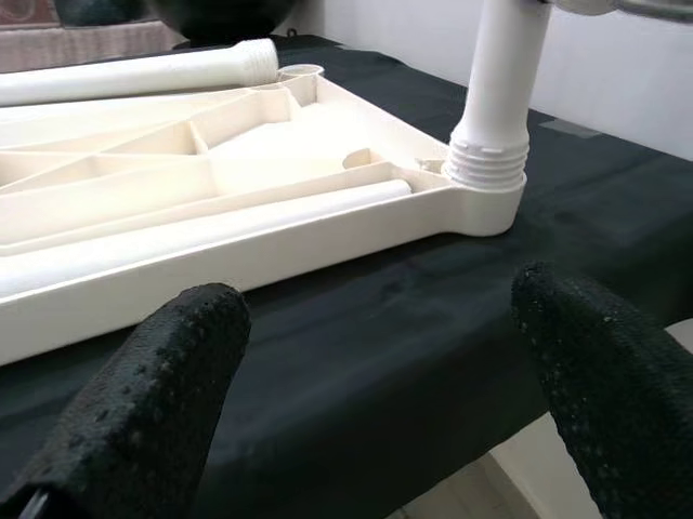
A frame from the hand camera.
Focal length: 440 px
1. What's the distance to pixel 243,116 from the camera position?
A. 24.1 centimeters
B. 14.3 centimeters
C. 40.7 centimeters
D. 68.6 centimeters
C. 40.7 centimeters
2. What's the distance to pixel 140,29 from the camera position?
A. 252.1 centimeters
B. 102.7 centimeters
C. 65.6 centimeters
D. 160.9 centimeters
B. 102.7 centimeters
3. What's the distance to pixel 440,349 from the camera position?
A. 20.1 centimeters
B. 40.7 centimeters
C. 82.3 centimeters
A. 20.1 centimeters
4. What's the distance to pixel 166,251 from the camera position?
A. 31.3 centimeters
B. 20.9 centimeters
B. 20.9 centimeters
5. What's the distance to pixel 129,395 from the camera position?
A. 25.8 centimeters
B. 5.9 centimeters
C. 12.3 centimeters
B. 5.9 centimeters
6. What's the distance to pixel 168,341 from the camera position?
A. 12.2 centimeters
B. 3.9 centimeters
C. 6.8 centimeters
C. 6.8 centimeters
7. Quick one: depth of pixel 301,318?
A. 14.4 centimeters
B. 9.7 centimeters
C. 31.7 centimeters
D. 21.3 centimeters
D. 21.3 centimeters
